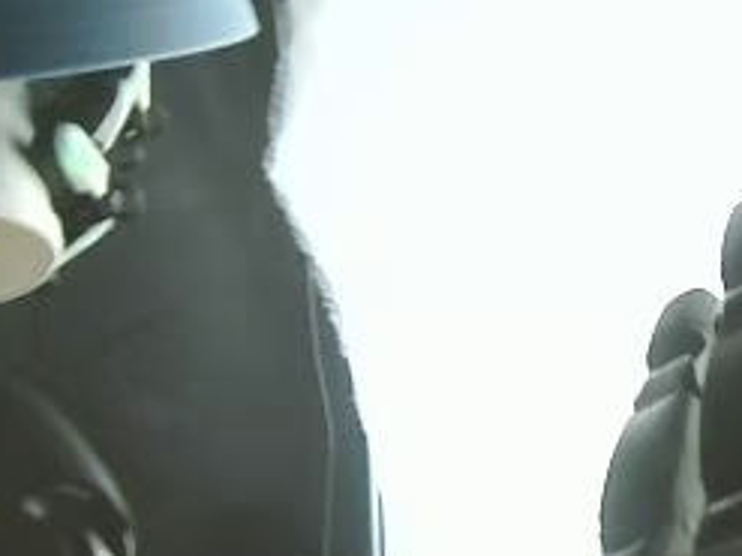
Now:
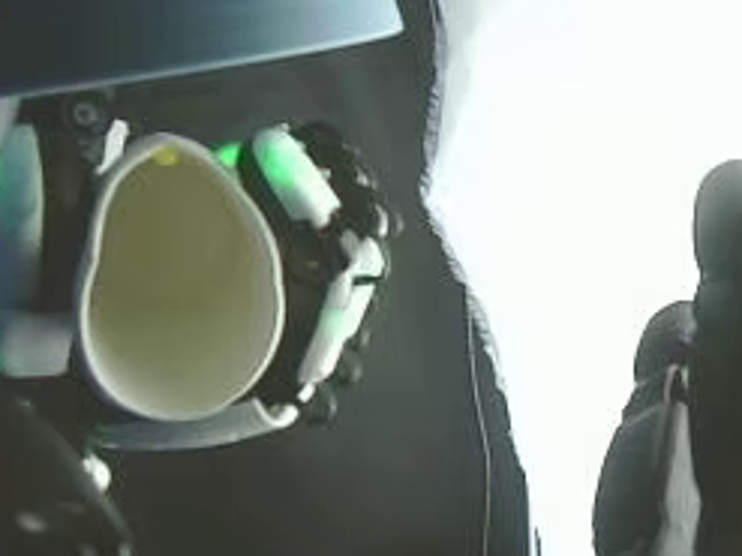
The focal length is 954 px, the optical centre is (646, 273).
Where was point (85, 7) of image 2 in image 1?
out of view
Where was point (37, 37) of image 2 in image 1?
out of view
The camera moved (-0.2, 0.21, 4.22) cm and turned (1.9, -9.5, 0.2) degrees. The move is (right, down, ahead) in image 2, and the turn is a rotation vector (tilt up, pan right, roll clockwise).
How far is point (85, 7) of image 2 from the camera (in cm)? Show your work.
In image 1: out of view, so can't triangulate
Depth ≈ 16.5 cm
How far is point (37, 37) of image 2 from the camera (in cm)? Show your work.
In image 1: out of view, so can't triangulate
Depth ≈ 16.3 cm
